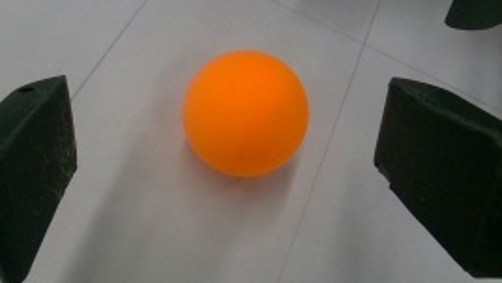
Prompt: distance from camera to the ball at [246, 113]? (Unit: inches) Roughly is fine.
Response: The camera is 5 inches from the ball at [246, 113].

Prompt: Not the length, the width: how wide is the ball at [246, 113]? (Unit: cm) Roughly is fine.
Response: Around 4 centimeters, I'd say.

